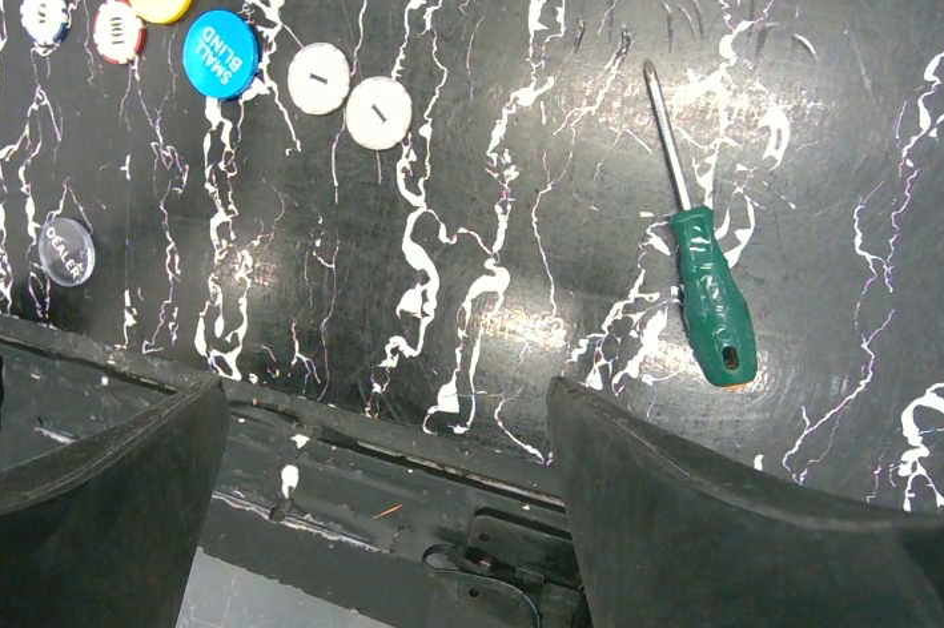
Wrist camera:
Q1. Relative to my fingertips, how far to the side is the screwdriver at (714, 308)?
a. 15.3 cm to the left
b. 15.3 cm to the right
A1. b

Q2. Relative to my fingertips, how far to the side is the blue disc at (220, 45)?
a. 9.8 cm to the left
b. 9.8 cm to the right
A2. a

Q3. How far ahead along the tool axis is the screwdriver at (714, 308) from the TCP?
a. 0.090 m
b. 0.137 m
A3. a

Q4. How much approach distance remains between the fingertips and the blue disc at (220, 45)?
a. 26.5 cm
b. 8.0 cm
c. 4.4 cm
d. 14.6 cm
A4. a

